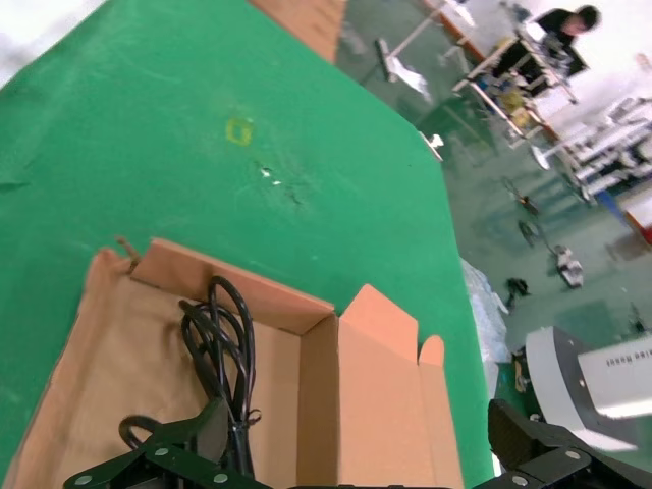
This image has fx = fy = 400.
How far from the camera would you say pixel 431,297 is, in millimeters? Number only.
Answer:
585
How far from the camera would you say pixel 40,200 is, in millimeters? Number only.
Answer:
303
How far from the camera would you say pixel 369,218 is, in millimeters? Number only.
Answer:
576
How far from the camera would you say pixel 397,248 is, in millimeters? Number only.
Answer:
590
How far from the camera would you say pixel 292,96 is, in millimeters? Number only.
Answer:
596
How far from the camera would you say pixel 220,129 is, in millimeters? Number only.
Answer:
465
